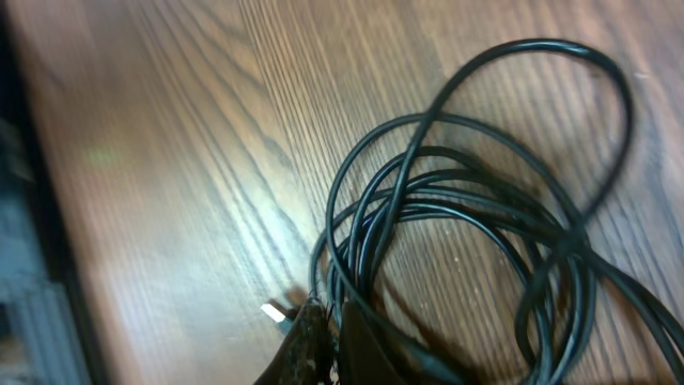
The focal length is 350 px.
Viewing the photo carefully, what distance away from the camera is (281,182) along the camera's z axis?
20.2 centimetres

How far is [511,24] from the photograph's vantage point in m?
0.153

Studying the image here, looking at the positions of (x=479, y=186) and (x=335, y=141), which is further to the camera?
(x=335, y=141)

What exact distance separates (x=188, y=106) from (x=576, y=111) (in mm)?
215

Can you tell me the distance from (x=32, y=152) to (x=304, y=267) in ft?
0.821

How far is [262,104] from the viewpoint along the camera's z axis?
204mm

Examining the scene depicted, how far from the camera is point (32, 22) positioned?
0.283 meters

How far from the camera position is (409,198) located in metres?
0.172

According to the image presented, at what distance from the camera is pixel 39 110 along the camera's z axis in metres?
0.286

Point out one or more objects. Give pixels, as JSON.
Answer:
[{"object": "cables", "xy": [482, 202]}]

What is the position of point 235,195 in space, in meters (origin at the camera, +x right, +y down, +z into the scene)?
(-0.064, 0.003, 0.215)

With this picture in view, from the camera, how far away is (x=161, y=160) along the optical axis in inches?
9.32

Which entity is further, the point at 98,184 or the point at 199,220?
the point at 98,184

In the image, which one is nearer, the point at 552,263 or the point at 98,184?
the point at 552,263

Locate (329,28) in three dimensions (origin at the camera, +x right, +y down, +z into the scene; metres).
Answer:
(-0.005, -0.087, 0.186)

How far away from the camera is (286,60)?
0.645 ft

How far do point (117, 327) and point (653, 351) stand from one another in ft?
1.063

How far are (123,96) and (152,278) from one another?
132 mm
